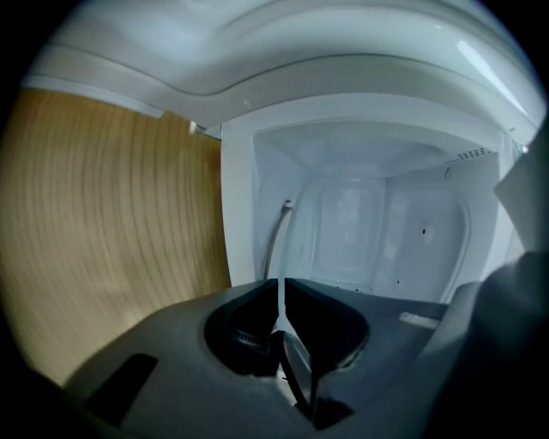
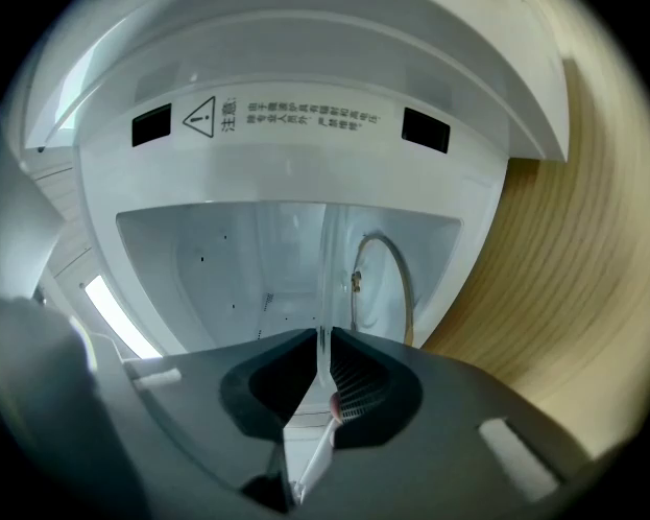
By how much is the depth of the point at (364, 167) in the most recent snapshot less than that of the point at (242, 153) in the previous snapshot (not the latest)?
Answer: 0.026 m.
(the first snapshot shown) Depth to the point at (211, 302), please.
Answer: ~0.061 m.
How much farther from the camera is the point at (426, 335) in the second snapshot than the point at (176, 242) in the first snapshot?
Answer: 0.027 m.
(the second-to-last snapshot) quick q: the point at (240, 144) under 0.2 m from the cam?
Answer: Yes.
